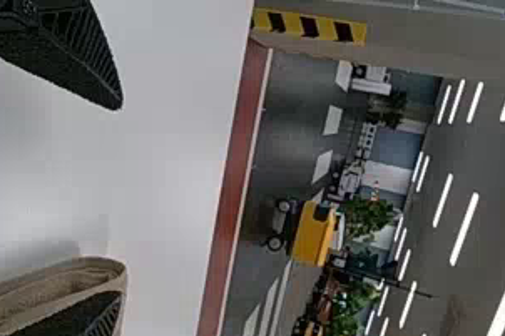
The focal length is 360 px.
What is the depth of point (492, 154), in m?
5.689
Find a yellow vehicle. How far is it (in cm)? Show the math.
Pixel: (318, 219)
Endpoints: (306, 263), (321, 206)
Span in pixels = √((321 − 306)² + (263 − 206)²) = 59 px
Real span ≈ 71.4 cm
Distance from the camera = focal length × real span / span in pixels = 360 × 71.4 / 59 = 435.7 cm
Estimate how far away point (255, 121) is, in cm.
325.9
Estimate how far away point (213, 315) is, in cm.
349.2
